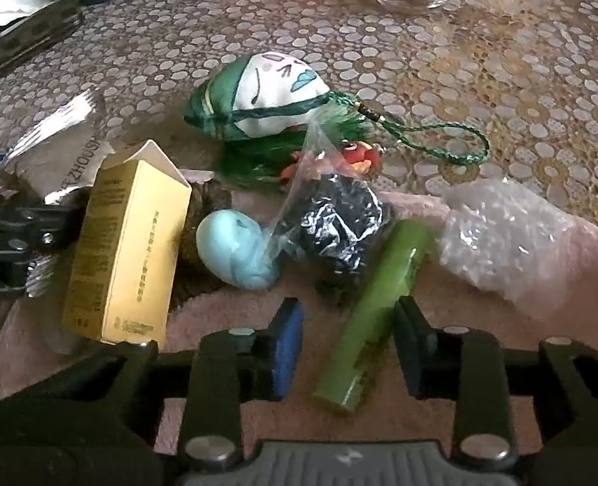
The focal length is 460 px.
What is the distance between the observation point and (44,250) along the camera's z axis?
0.172m

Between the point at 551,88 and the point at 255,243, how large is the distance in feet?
0.664

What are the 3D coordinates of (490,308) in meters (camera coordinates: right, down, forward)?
(0.074, 0.027, 0.171)

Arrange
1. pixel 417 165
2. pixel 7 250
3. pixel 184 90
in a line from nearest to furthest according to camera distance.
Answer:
pixel 7 250
pixel 417 165
pixel 184 90

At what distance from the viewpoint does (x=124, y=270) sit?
162 millimetres

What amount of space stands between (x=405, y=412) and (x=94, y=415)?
0.386ft

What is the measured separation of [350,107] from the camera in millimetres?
229

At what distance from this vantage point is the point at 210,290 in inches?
7.66

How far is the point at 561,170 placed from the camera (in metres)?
0.209

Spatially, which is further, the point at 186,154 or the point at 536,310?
the point at 186,154

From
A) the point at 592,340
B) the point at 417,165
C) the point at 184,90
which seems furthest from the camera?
the point at 184,90

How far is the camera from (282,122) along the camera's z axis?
0.220 metres

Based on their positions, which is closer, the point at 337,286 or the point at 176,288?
the point at 337,286

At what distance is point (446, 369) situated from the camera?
9.2 centimetres

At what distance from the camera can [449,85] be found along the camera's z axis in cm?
25.8

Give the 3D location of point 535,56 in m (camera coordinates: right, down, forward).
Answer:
(0.155, -0.121, 0.265)

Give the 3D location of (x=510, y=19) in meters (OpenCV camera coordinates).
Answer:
(0.155, -0.164, 0.294)

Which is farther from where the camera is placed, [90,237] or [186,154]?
[186,154]

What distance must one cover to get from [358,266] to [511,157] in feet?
0.363

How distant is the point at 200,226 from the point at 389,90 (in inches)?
5.89

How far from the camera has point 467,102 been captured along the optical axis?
0.247 m

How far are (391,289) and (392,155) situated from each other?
0.292ft
